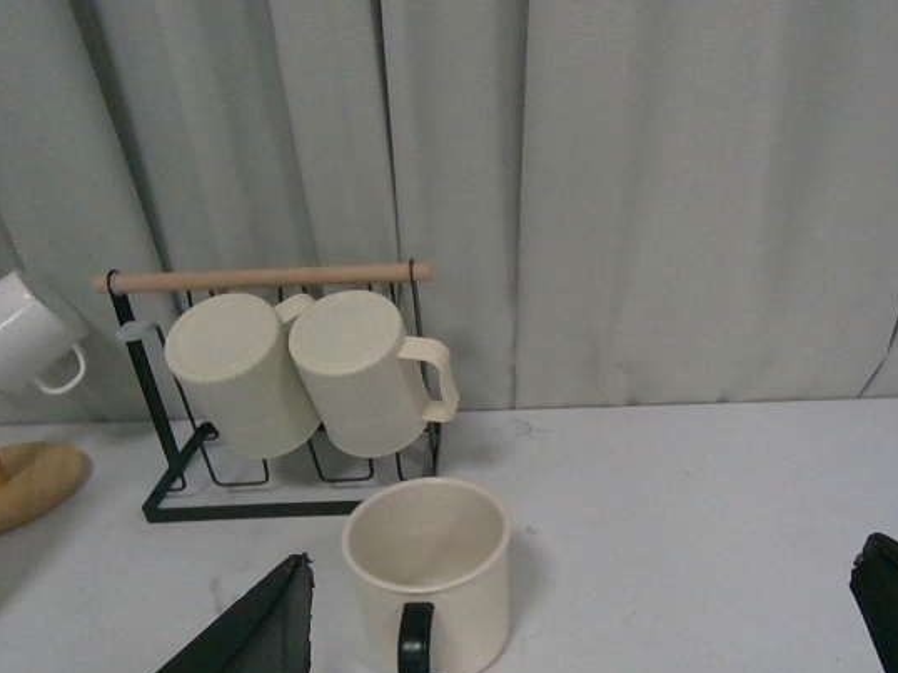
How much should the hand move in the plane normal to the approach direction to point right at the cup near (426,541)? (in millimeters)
Left: 59 mm; down: 224 mm.

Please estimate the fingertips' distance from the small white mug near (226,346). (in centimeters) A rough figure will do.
Around 37 cm.

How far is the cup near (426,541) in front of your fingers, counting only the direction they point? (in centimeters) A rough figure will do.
Around 26 cm.

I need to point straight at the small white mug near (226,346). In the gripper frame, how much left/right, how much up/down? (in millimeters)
Left: 184 mm; down: 105 mm.

